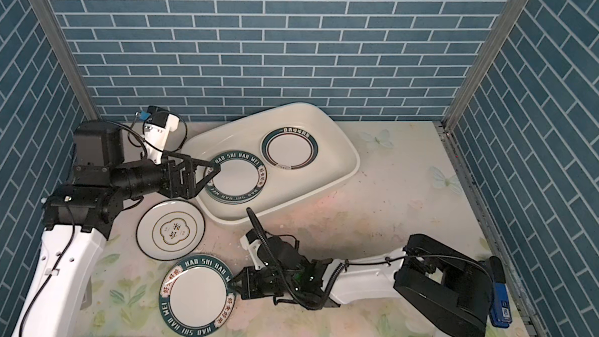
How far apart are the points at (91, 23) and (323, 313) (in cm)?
94.9
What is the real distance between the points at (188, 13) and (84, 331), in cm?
80.7
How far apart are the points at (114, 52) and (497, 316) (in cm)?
118.2
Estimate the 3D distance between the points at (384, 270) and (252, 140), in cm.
67.7
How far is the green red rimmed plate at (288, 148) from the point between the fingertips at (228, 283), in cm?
47.4
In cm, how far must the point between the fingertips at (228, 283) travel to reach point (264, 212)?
18.8
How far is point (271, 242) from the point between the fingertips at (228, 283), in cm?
20.7
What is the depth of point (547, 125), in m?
0.848
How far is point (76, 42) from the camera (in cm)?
103.8
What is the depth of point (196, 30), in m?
1.008
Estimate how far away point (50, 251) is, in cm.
44.6
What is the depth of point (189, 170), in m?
0.588
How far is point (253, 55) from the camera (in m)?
1.070
